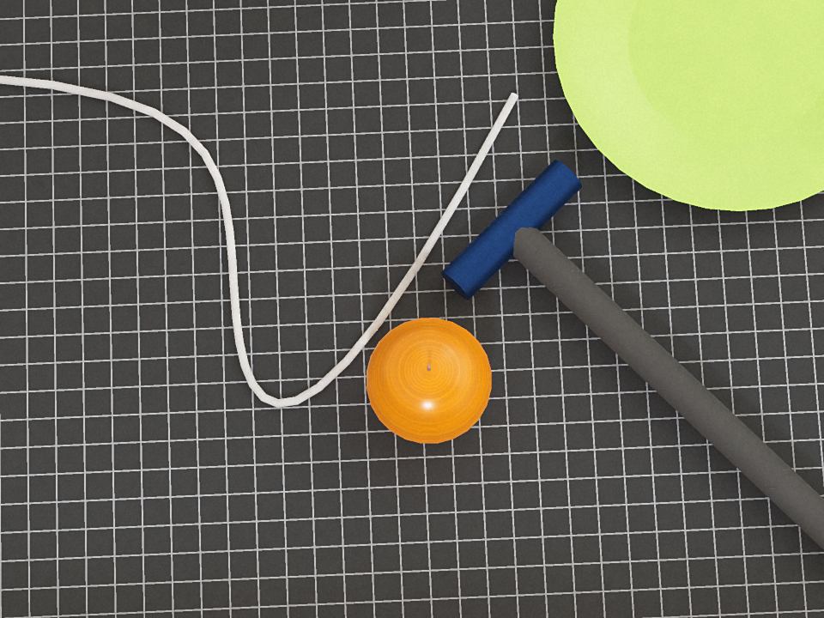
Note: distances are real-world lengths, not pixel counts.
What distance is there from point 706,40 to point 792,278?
0.581ft

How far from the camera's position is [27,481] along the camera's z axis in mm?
1573

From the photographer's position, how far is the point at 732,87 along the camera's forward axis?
162.6cm

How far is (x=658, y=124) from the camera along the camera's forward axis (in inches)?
63.71

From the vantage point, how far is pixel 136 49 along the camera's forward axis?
163.9 centimetres

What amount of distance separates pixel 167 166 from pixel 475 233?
21.7 centimetres

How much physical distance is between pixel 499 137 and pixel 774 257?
20.6cm

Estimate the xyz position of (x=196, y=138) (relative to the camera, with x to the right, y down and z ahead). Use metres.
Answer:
(-0.149, -0.117, 1.621)

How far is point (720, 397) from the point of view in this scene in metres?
1.58

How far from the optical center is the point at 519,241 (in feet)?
5.19

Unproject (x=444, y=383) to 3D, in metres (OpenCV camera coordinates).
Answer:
(0.021, 0.048, 1.510)

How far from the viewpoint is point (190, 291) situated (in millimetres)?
1601

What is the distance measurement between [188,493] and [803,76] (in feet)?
1.67

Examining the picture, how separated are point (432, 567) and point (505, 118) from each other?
0.31m

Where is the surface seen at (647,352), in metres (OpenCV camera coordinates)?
(0.157, 0.029, 1.564)

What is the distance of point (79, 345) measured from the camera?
1.59 metres

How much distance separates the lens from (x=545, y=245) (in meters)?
1.58

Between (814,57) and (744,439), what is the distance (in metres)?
0.28
